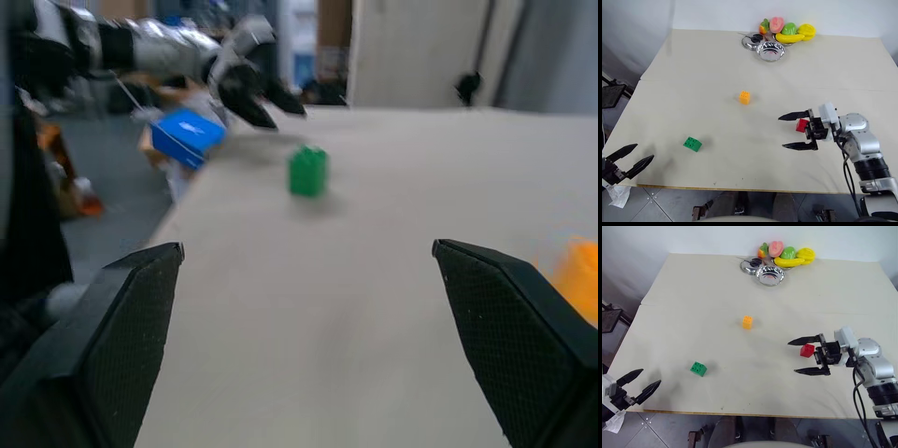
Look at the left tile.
From the viewpoint of this photo, the green cube at pixel [309, 171] is 352 mm away.
A gripper closing on the green cube at pixel [309, 171] needs an opening of about 39 mm.
